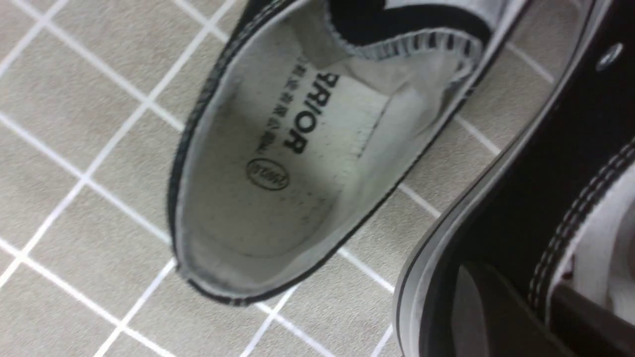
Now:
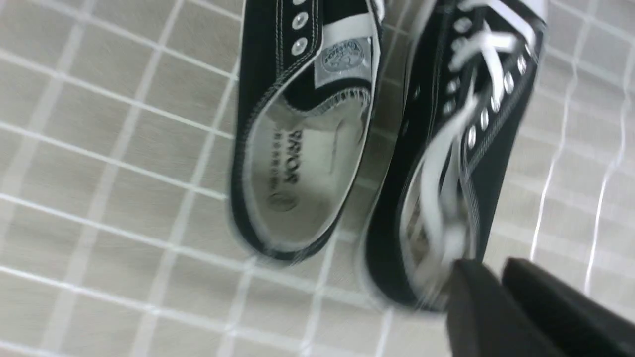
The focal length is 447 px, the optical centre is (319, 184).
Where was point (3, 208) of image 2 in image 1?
out of view
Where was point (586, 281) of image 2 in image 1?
out of view
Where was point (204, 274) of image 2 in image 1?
[114, 234]
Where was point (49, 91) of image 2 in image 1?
out of view
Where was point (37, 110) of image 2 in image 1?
out of view
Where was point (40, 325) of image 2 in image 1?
out of view
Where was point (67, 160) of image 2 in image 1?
out of view
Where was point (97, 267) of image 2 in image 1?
out of view
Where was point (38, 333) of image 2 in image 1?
out of view
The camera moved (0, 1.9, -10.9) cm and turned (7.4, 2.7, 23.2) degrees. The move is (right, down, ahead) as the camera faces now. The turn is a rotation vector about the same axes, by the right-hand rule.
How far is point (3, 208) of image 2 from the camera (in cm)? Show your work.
In image 1: out of view, so can't triangulate
Depth ≈ 26.5 cm
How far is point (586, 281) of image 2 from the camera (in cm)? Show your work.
In image 1: out of view, so can't triangulate
Depth ≈ 32.4 cm
